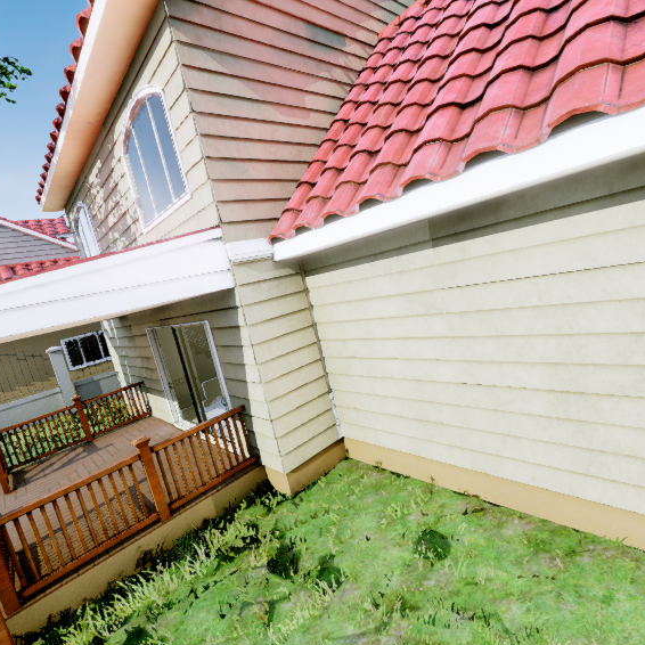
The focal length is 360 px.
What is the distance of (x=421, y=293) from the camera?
12.7ft

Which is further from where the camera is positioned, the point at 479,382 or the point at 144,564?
the point at 144,564

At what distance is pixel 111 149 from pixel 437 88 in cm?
540

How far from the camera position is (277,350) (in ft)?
15.5

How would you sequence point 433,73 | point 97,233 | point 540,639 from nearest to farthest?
point 540,639, point 433,73, point 97,233

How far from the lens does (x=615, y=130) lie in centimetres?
213

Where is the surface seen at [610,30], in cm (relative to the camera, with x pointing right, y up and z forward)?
(184, 187, 239)

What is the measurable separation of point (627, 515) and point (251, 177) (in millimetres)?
5078

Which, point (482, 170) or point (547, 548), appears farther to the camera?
point (547, 548)

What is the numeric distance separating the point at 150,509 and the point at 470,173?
511cm

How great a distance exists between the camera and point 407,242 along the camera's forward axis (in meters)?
3.82

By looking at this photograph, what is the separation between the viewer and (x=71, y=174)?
26.1 ft

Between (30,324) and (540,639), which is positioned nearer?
(540,639)

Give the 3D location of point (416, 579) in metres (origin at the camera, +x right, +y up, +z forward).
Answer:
(0.82, -2.25, 3.17)

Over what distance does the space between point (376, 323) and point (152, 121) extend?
4.06 metres

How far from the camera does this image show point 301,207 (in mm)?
4547

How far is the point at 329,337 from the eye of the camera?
5069 mm

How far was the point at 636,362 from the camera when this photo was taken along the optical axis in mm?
2703

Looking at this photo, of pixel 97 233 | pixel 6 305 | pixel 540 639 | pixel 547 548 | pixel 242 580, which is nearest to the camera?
pixel 540 639

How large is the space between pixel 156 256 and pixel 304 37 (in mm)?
4026

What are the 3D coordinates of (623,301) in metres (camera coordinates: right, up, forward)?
(2.19, 0.15, 2.68)

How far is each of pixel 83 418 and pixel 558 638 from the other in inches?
338

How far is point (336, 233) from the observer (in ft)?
12.6
